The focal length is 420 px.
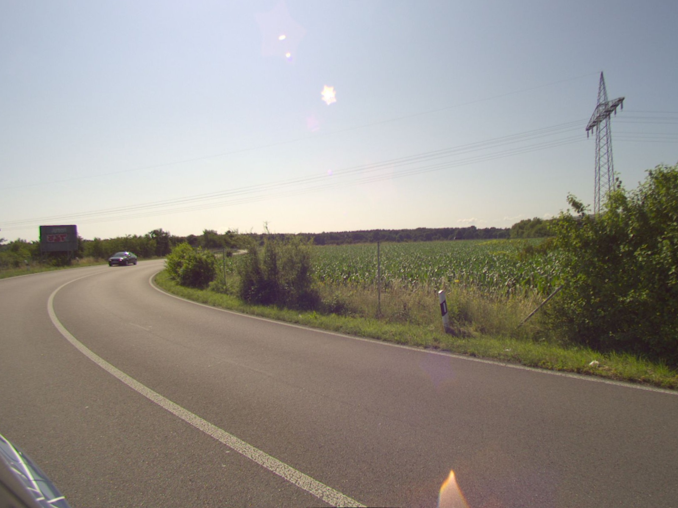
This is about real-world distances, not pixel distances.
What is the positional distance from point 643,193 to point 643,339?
2242mm

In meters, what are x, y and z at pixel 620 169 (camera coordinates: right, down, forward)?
(4.51, -1.31, 6.59)

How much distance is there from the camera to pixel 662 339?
5964 millimetres

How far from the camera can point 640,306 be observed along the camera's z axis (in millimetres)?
6422

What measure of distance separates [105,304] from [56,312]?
2012 millimetres

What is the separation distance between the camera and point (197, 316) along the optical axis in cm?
1194

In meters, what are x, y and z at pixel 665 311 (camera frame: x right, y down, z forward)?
(4.84, 0.83, 6.07)

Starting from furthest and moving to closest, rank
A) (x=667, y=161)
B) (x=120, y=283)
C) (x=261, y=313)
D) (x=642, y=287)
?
1. (x=120, y=283)
2. (x=261, y=313)
3. (x=642, y=287)
4. (x=667, y=161)

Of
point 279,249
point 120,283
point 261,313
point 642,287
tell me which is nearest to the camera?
point 642,287

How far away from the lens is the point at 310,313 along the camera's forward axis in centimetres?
1158

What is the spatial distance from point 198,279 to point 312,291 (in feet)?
35.4

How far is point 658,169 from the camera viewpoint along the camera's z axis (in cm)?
659

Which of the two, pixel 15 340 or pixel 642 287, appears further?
pixel 15 340

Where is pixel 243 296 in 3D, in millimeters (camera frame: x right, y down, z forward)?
(-3483, 1531, 15740)

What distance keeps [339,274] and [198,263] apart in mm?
8600

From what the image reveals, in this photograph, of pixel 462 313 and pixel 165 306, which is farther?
pixel 165 306

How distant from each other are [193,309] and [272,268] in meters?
2.79

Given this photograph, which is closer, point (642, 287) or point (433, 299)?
point (642, 287)

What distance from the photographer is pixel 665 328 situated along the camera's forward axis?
6065 mm

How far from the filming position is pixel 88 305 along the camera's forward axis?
14470 mm

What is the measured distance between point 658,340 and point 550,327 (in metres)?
1.76

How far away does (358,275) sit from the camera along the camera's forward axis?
56.2 ft

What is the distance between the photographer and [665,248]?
20.0 feet
